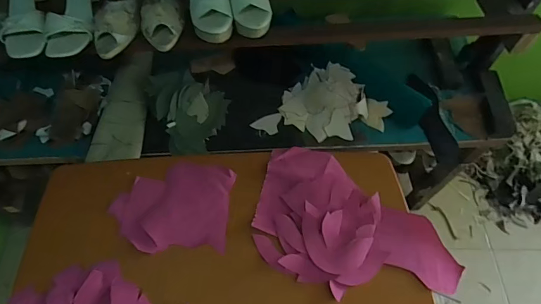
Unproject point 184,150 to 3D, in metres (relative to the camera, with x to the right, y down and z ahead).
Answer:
(-0.212, -0.005, 0.887)

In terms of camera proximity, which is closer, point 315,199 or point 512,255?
point 315,199

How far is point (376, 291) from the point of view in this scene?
66.4cm

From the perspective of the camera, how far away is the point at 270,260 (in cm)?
69.0

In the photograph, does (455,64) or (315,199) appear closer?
(315,199)

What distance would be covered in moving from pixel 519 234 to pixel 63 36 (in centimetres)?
159.9

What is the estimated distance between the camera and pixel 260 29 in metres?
0.740

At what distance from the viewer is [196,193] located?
0.733m

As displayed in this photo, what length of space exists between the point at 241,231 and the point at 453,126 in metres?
0.614

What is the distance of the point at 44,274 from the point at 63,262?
3.4 cm

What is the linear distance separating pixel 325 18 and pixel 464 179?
89.8 centimetres

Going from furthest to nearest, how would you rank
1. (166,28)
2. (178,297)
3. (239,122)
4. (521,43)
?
(239,122)
(521,43)
(166,28)
(178,297)

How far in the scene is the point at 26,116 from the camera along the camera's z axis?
3.134 ft

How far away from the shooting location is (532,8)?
2.885ft

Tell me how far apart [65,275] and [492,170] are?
154.7cm

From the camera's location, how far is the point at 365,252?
0.697m

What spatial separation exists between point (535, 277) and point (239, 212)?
1156 mm

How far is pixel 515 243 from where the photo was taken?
142.4 cm

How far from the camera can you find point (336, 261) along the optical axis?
68.5 cm

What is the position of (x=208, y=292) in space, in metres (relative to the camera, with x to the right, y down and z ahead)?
(-0.111, 0.248, 0.657)

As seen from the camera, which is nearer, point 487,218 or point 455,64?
point 455,64

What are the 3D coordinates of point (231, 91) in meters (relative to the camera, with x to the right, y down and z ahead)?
(-0.112, -0.171, 1.032)

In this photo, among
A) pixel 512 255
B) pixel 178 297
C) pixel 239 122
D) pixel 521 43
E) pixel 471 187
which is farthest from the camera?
pixel 471 187
